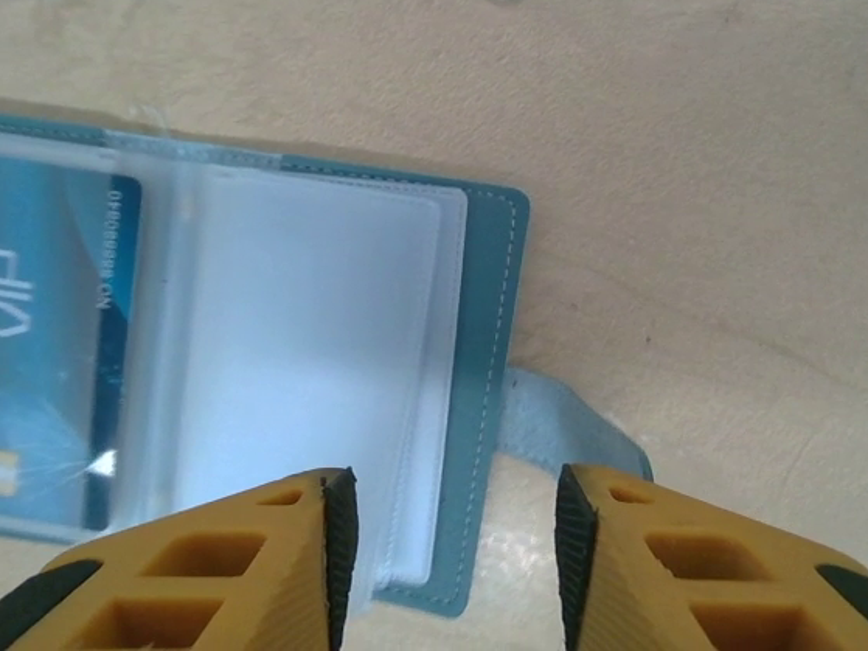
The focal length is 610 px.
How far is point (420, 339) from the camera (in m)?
0.143
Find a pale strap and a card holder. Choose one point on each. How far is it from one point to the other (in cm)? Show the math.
Pale strap: pixel (581, 428), depth ~ 14.6 cm
Card holder: pixel (496, 311), depth ~ 14.4 cm
Difference across the image ~ 3.5 cm
Depth difference = 14.6 - 14.4 = 0.2 cm
Total distance = sqrt(difference across the image**2 + depth difference**2) = sqrt(3.5**2 + 0.2**2) = 3.5 cm
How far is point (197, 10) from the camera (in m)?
0.144
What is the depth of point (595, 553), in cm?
7.4
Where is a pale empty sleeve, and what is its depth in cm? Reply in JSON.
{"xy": [317, 373], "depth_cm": 14.3}
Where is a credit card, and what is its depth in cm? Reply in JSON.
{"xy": [38, 325], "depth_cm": 14.2}
